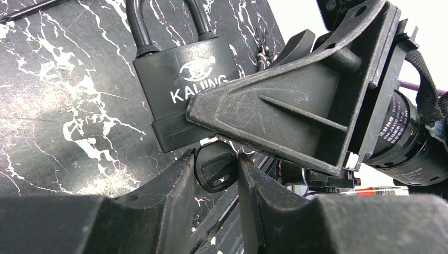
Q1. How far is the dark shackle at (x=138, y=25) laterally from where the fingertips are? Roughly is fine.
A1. Left by 0.04 m.

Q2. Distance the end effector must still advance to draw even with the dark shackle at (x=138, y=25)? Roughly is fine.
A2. 0.03 m.

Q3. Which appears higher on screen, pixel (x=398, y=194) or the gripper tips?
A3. The gripper tips.

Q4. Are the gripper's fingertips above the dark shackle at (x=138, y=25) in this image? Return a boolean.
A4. False.

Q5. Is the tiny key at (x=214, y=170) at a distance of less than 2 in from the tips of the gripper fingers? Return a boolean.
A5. True

